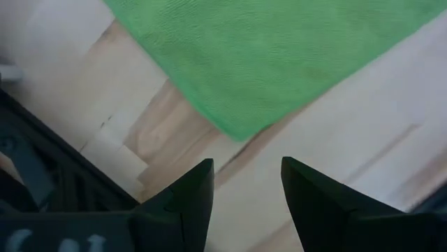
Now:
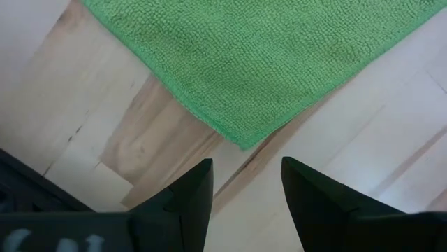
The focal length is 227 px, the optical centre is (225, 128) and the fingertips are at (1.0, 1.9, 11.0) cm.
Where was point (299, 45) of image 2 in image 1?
[284, 64]
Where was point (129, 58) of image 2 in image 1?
[152, 67]
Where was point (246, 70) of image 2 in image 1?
[242, 80]
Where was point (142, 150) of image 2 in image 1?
[157, 137]
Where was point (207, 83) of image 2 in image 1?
[211, 89]
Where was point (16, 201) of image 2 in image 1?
[63, 169]
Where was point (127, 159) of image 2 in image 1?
[145, 143]
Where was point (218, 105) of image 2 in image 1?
[218, 106]
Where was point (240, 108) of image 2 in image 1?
[236, 110]
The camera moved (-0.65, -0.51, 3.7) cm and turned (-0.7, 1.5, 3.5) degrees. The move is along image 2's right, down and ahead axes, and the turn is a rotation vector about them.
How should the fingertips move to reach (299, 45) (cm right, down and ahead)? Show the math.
Match in image 1: (284, 64)
Lens distortion: small
With the camera's turn undone = (284, 64) rotated by (0.7, -1.5, -3.5) degrees = (274, 58)
Parallax in x = 274 - 299 = -25 px
Pixels from centre = 274 - 225 = 49 px
Depth = (focal length * move right - pixels from centre * move ahead) / parallax = (227 * (-0.65) - 49 * 3.7) / (-25) = (-147.55 - 181.3) / (-25) = -328.85 / (-25) = 13.2 cm
Right of the camera = (x - centre x) * depth / focal length = (299 - 225) * 13.2 / 227 = 4.3 cm
Down from the camera = (y - centre y) * depth / focal length = (45 - 128) * 13.2 / 227 = -4.8 cm
Offset = (right, down, depth) - fingertips = (4.3, -4.8, 13.2) - (1.0, 1.9, 11.0) = (3.3, -6.7, 2.2) cm
If I closed now, would that point be between the fingertips? no
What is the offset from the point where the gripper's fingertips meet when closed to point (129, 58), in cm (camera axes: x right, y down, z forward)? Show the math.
Match in image 1: (152, 67)
Lens distortion: small
With the camera's turn undone = (152, 67) rotated by (0.7, -1.5, -3.5) degrees = (141, 68)
Parallax in x = 141 - 129 = 12 px
Pixels from centre = 141 - 225 = -84 px
Depth = (focal length * move right - pixels from centre * move ahead) / parallax = (227 * (-0.65) - (-84) * 3.7) / 12 = (-147.55 - (-310.8)) / 12 = 163.25 / 12 = 13.6 cm
Right of the camera = (x - centre x) * depth / focal length = (129 - 225) * 13.6 / 227 = -5.8 cm
Down from the camera = (y - centre y) * depth / focal length = (58 - 128) * 13.6 / 227 = -4.2 cm
Offset = (right, down, depth) - fingertips = (-5.8, -4.2, 13.6) - (1.0, 1.9, 11.0) = (-6.8, -6.1, 2.6) cm
If I closed now, would that point be between the fingertips? no
